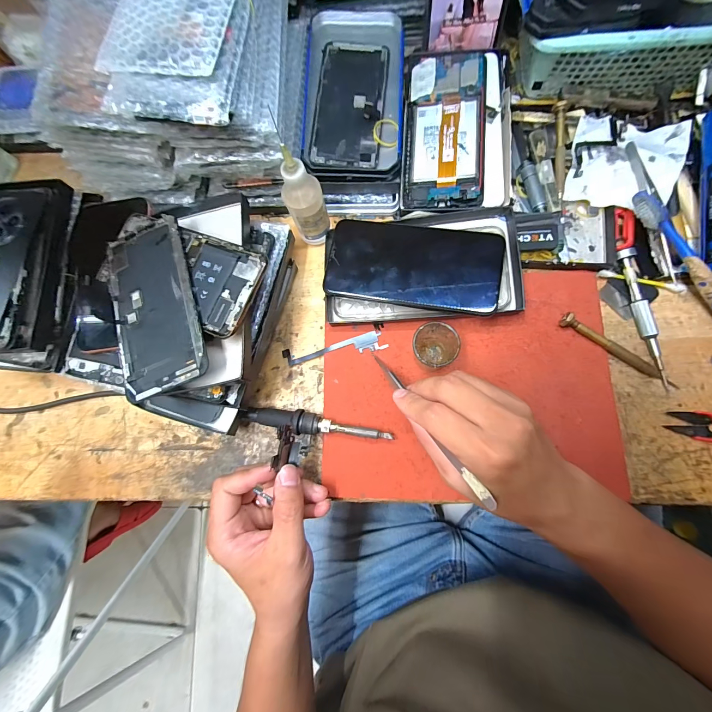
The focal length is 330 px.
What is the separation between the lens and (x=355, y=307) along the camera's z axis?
1.046 feet

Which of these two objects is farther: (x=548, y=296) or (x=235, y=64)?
(x=548, y=296)

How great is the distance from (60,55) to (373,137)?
0.248m

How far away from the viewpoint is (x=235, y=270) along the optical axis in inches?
10.50

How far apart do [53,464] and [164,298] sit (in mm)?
209

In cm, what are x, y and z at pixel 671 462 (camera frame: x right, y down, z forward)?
(26.2, 8.9, 27.5)

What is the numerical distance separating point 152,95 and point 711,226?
0.447 metres

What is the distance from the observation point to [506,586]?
33.3 centimetres

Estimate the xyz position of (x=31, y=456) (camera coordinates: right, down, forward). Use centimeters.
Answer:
(-31.7, 9.8, 32.2)

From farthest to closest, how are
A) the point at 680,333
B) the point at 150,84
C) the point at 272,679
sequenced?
the point at 680,333 > the point at 272,679 > the point at 150,84

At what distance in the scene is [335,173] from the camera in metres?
0.315

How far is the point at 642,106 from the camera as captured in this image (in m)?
0.313

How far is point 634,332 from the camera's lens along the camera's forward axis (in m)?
0.297

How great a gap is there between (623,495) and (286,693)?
1.035 feet

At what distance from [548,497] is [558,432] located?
0.080 metres

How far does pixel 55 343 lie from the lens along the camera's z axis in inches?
12.32

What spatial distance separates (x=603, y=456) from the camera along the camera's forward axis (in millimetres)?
276

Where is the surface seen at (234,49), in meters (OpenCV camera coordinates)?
(-0.085, -0.212, 0.229)

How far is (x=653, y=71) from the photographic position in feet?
0.997

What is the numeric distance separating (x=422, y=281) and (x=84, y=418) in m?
0.356

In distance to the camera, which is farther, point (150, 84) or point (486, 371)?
point (486, 371)

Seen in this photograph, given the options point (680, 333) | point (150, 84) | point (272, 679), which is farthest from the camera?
point (680, 333)

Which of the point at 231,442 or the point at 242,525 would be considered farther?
the point at 231,442
